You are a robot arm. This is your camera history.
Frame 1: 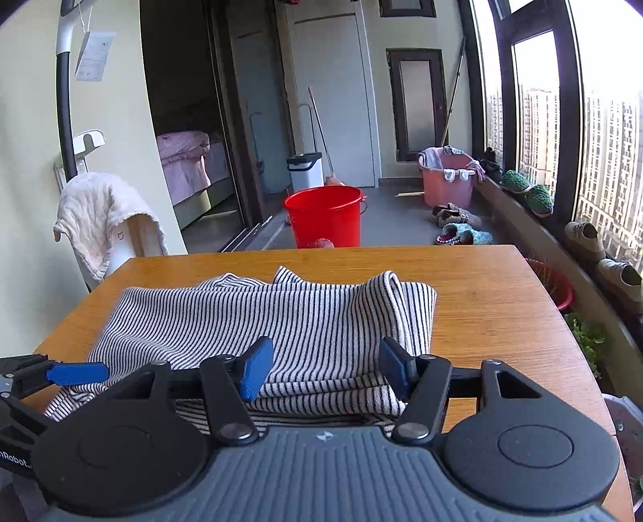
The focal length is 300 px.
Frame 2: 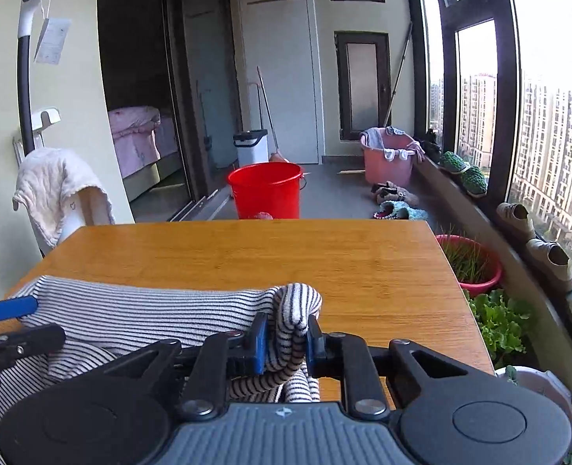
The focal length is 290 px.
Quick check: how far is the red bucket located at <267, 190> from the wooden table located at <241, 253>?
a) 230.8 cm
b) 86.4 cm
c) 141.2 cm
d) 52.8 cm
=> b) 86.4 cm
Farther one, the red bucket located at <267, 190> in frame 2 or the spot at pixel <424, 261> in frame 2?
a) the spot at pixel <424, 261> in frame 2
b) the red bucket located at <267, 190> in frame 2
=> b) the red bucket located at <267, 190> in frame 2
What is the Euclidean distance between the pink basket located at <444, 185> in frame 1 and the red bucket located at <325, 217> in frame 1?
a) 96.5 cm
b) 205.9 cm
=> a) 96.5 cm
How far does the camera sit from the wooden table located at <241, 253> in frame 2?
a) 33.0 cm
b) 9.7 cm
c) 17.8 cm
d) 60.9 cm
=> a) 33.0 cm
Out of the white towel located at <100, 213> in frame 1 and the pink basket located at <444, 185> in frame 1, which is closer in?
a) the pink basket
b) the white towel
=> b) the white towel
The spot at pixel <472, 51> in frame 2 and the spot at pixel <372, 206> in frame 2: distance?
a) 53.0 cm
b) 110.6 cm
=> b) 110.6 cm
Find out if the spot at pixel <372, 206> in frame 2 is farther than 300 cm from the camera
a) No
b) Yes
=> a) No
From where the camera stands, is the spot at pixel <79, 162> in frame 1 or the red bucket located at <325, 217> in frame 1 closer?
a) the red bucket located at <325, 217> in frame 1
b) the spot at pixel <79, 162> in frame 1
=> b) the spot at pixel <79, 162> in frame 1
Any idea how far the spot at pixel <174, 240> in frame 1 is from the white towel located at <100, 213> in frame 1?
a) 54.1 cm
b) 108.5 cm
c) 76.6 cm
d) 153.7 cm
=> a) 54.1 cm
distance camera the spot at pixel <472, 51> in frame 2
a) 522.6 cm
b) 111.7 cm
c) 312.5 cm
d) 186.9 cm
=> b) 111.7 cm
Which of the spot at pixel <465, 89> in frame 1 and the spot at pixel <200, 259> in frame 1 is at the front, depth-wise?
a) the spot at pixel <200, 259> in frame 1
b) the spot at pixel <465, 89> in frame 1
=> a) the spot at pixel <200, 259> in frame 1
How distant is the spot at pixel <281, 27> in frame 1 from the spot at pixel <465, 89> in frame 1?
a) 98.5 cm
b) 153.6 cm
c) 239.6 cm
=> b) 153.6 cm
